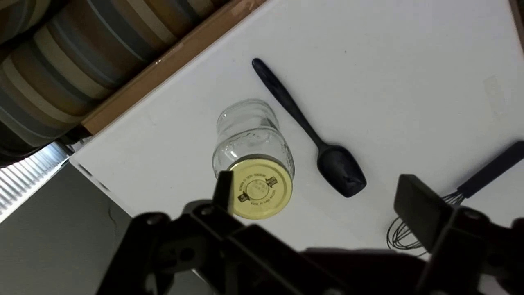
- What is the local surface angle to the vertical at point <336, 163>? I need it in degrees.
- Approximately 64°.
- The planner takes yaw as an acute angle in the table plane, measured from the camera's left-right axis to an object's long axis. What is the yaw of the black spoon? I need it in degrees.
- Approximately 45°.
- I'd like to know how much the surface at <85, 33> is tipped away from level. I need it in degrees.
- Approximately 7°.
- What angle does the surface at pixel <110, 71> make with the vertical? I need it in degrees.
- Approximately 58°.
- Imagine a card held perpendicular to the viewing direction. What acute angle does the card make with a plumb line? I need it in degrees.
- Approximately 64°.
